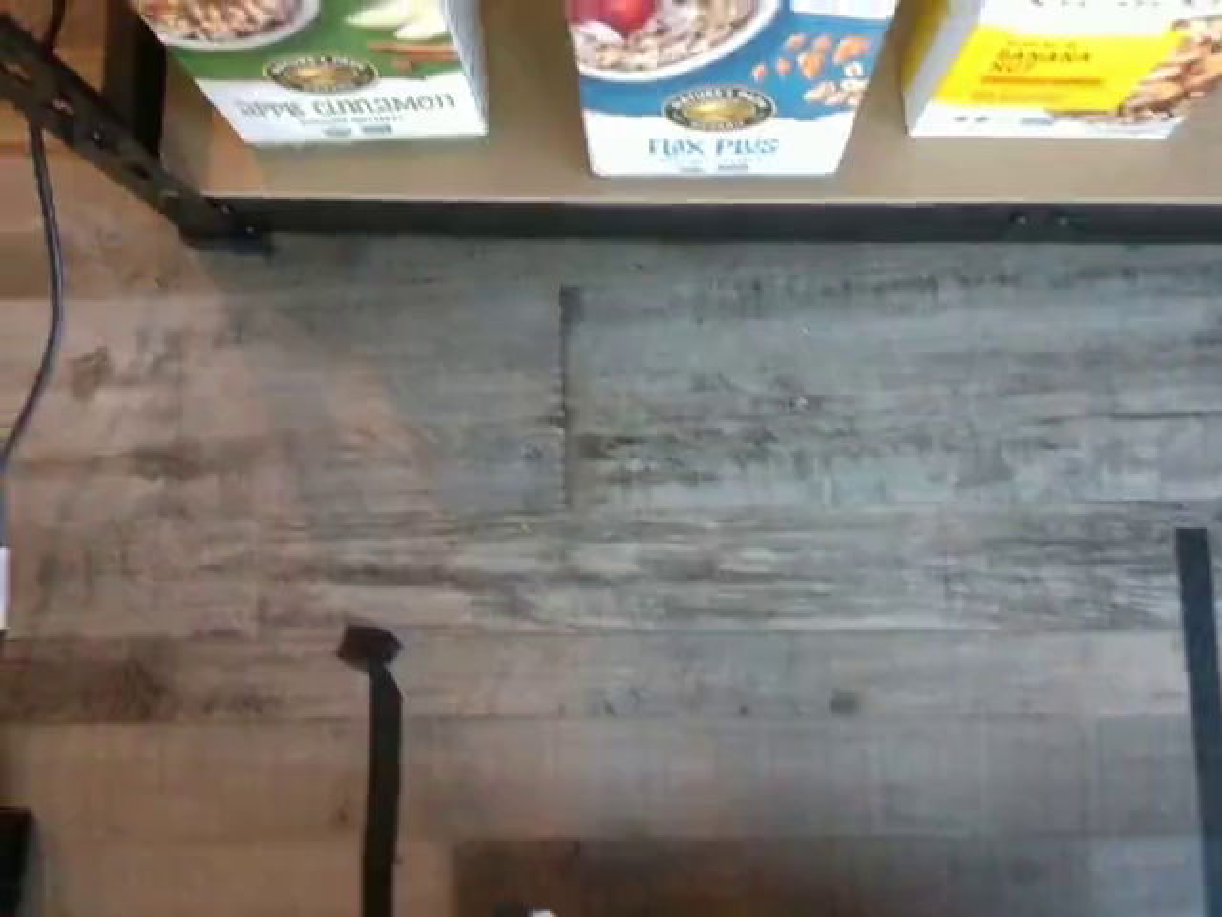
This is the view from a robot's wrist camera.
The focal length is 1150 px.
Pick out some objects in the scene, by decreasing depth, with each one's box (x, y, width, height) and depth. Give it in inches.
- metal shelf: [103, 0, 1119, 241]; 23.5 in
- green cereal box: [136, 0, 351, 145]; 20.2 in
- yellow cereal box: [901, 0, 321, 139]; 20.1 in
- blue cereal box: [567, 0, 327, 176]; 19.5 in

